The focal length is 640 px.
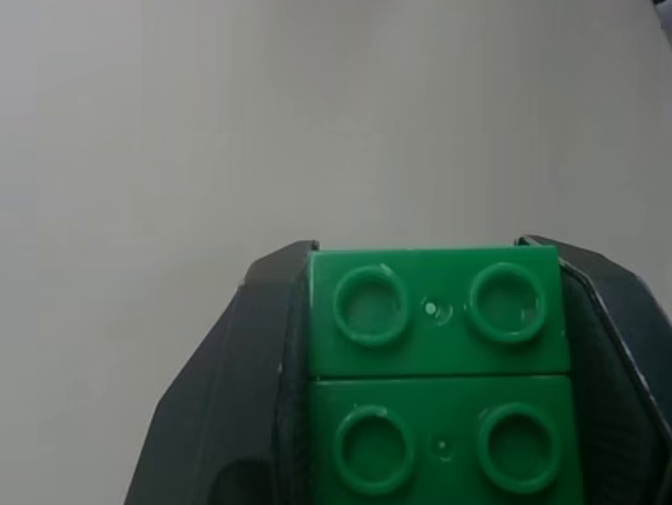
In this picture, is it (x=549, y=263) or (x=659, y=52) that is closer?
(x=549, y=263)

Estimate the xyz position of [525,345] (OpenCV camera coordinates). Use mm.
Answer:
(23, 11, 77)

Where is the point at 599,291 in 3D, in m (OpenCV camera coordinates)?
(0.030, 0.004, 0.073)

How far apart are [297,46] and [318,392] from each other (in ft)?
0.297

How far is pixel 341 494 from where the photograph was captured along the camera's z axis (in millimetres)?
77

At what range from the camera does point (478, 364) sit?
77 mm

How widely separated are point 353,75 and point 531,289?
79 mm

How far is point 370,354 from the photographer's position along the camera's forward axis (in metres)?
0.079

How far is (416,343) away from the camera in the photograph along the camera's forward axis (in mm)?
78

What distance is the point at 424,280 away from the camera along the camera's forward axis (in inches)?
3.11

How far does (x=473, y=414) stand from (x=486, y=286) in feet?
0.050

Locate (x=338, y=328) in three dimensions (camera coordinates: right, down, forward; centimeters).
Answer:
(0.0, 0.9, 7.9)

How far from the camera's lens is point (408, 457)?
0.076 m

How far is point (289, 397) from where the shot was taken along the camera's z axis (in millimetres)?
67

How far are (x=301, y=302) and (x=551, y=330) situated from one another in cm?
3.0

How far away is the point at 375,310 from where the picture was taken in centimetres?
7.9

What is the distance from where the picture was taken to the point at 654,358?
0.215 ft

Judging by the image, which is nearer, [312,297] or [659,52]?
[312,297]
